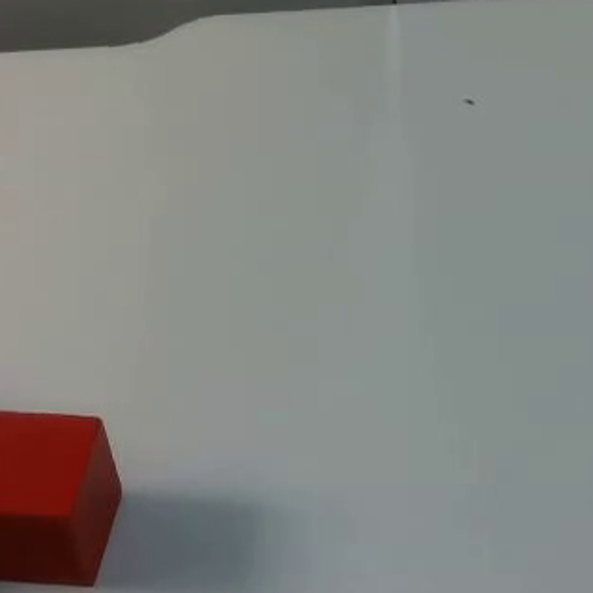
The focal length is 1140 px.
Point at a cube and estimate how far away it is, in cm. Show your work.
Location: (30, 496)
Opposite edges: (26, 583), (37, 413)
Apparent size = √((37 - 26)² + (583 - 413)²) = 170 px
True size ≈ 6.8 cm
Distance from the camera = focal length · true size / apparent size = 1140 · 6.8 / 170 = 45.6 cm
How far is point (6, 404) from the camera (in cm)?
52.3
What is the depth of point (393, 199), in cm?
61.4
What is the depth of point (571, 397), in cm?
51.8
